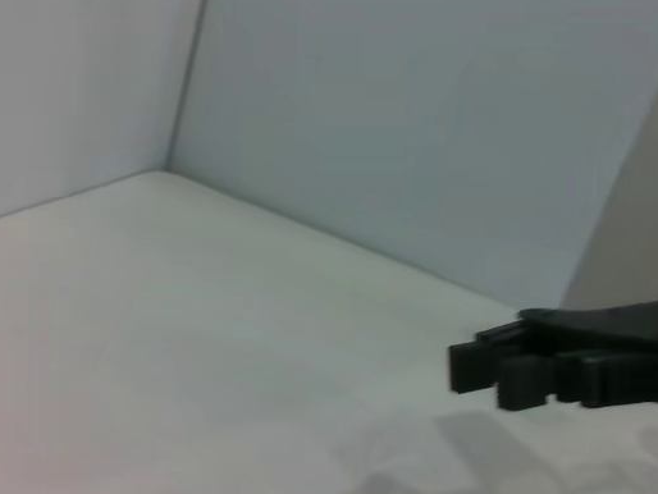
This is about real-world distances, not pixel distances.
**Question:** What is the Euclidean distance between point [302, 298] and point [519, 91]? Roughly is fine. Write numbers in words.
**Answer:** twenty-five centimetres

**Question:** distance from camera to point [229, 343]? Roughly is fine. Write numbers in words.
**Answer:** forty-seven centimetres

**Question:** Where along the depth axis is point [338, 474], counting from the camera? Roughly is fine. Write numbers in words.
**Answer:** thirty-eight centimetres

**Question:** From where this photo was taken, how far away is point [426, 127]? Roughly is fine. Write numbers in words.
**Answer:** sixty-seven centimetres

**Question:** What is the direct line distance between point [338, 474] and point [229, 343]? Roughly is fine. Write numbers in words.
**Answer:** twelve centimetres

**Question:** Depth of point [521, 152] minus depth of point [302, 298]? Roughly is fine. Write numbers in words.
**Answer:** ten centimetres

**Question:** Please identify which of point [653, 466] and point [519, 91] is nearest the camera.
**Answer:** point [653, 466]

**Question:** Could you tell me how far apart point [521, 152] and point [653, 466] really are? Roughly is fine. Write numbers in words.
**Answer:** twenty-eight centimetres

